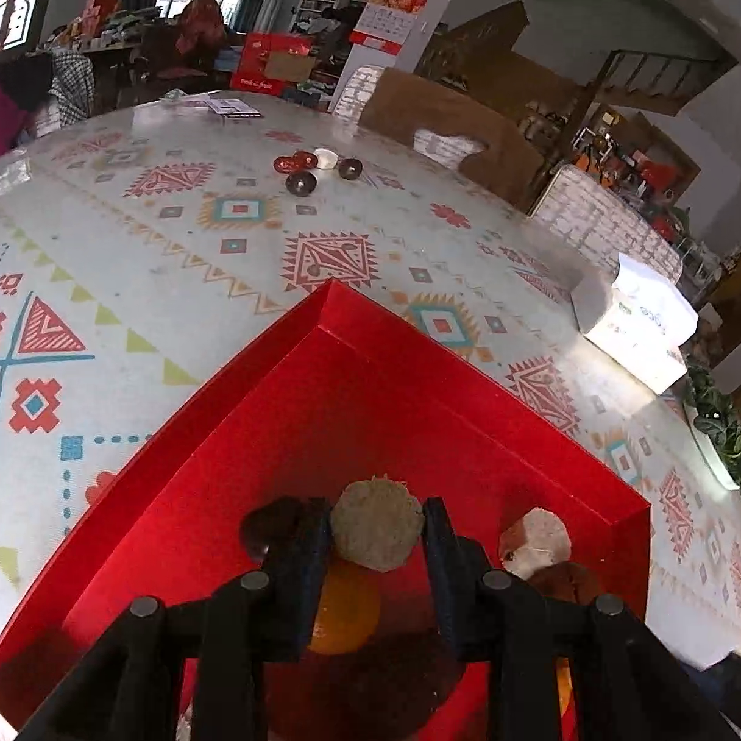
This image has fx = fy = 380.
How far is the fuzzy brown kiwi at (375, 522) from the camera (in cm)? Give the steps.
Real size ≈ 2.9 cm
Edge pixels: (361, 566), (390, 480)
Apparent size = √((390 - 361)² + (566 - 480)²) = 91 px
Depth = focal length × real size / apparent size = 380 × 2.9 / 91 = 12.1 cm
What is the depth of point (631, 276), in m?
0.289
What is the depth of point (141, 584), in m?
0.102
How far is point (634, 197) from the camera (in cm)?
186.5
